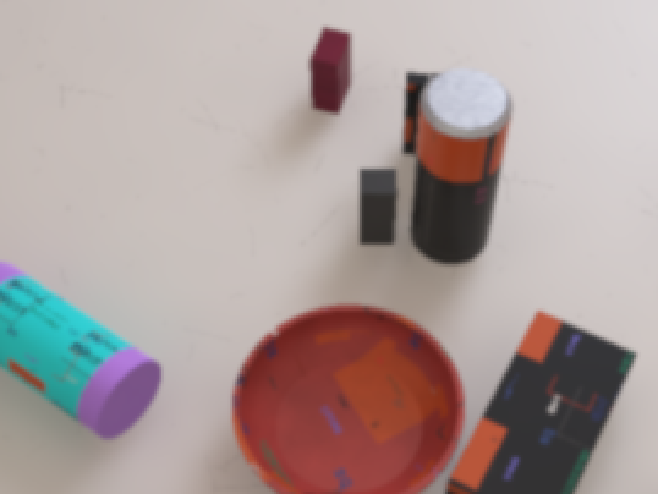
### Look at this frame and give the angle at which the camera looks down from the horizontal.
55°

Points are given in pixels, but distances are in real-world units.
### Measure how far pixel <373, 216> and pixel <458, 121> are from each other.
11.3 cm

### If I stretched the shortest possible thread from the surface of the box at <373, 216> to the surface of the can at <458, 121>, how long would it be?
1.1 cm

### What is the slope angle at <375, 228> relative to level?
90°

